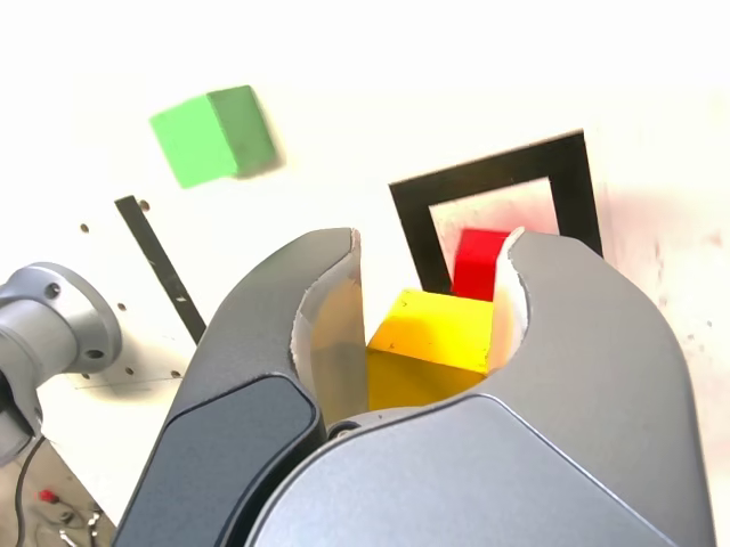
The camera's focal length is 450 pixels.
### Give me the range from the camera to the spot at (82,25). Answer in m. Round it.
0.25

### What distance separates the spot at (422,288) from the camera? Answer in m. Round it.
0.27

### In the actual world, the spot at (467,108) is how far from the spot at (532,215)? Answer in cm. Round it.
6

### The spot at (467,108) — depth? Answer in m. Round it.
0.21

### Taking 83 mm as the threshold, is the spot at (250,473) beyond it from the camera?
No

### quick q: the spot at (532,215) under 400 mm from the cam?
Yes

